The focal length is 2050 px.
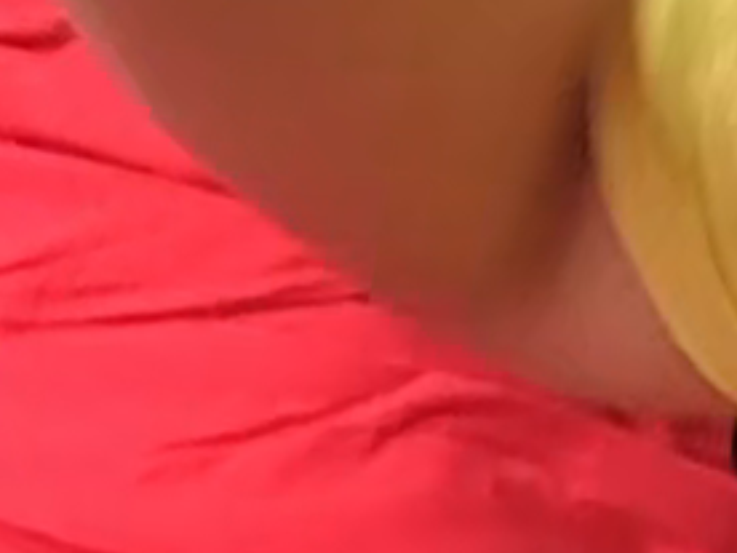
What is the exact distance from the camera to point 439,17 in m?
0.34

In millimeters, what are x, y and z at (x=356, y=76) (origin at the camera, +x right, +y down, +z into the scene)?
(-2, -33, 346)

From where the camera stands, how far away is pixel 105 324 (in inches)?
25.34

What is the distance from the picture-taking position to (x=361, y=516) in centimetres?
61.9

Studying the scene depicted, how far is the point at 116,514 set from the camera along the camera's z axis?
62.2cm

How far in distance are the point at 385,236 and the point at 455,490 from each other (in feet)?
0.91

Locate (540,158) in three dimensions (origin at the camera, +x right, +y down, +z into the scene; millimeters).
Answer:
(30, -21, 362)

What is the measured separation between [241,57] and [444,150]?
4.0 centimetres

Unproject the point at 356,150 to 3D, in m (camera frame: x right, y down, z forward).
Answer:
(-0.002, -0.021, 0.353)

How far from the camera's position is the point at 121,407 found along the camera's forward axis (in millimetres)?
632

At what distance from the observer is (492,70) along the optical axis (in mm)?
351

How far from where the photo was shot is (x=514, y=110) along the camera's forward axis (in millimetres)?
355

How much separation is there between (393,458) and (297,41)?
0.986 ft

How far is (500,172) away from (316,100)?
36 mm

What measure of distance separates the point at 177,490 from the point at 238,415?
0.03 metres

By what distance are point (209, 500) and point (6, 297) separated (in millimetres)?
93

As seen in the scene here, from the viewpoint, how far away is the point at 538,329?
376 mm

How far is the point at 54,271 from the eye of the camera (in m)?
0.65
